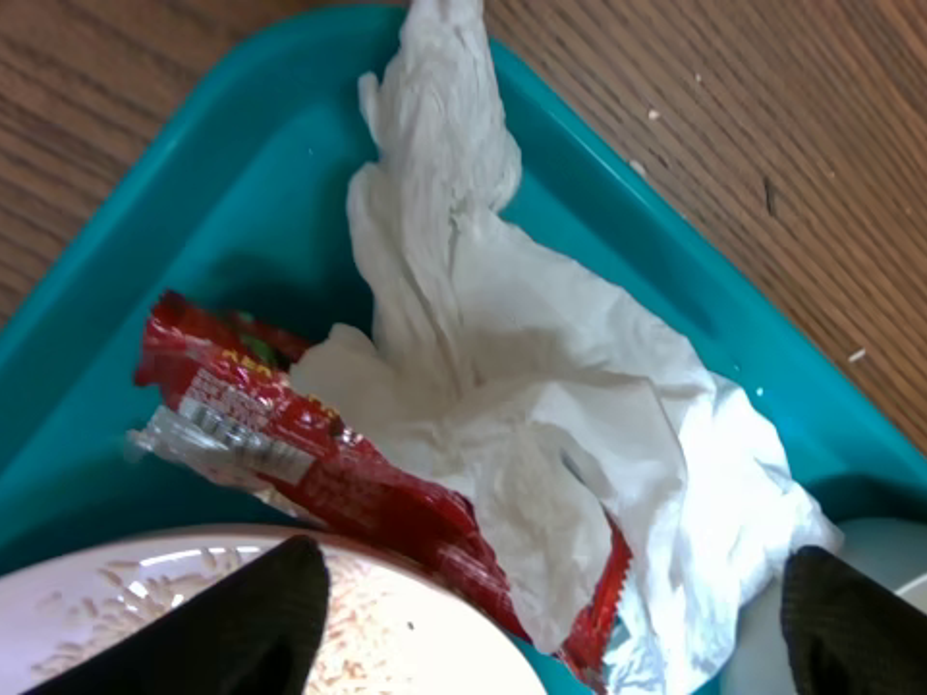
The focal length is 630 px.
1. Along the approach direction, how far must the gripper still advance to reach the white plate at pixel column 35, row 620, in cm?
3.5cm.
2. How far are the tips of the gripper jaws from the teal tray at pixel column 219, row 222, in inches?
4.5in.
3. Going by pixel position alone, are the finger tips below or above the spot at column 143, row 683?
Above.
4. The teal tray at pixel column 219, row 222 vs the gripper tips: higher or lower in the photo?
Higher.
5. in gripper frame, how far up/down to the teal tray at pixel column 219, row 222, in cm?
Up 3.4cm.
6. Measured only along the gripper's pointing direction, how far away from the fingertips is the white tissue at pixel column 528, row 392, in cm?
3.8cm.
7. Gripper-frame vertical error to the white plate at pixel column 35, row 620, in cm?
Down 5.3cm.
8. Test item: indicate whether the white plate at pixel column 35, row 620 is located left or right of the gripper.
Left.
